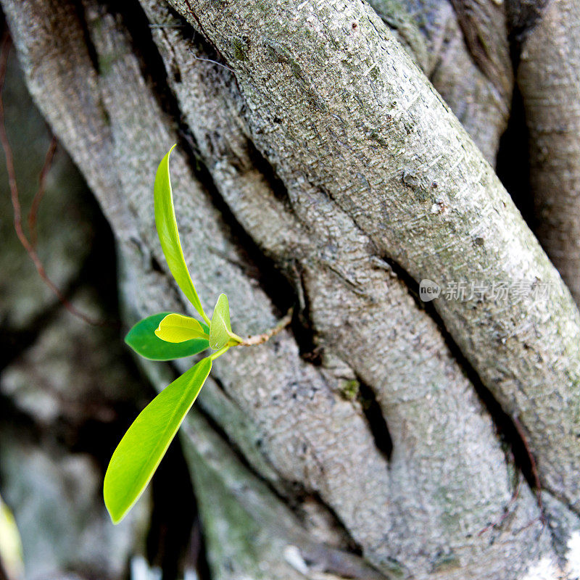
viewer distance to the spot at pixel [487, 222] (inches) ... 10.1
the green leaf at [172, 233] range from camera (inches) ... 9.0
est. distance the green leaf at [172, 233] to the spot at pixel [487, 222] (inches) ... 4.8
